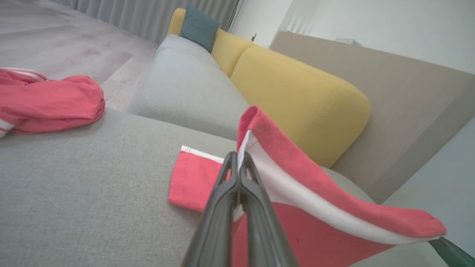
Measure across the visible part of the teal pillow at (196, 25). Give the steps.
Actual size ~ 43.5 cm
Edge pixels: (184, 19), (214, 36)
Apparent size = sqrt((214 - 184)**2 + (36 - 19)**2) = 34 px
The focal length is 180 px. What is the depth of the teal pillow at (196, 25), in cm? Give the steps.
Distance = focal length * actual size / apparent size = 180 * 43.5 / 34 = 230.3 cm
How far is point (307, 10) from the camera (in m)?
1.70
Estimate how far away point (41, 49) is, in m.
1.17
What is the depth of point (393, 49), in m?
1.03
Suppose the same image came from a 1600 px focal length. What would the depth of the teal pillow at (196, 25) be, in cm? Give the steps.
Distance = focal length * actual size / apparent size = 1600 * 43.5 / 34 = 2047.1 cm
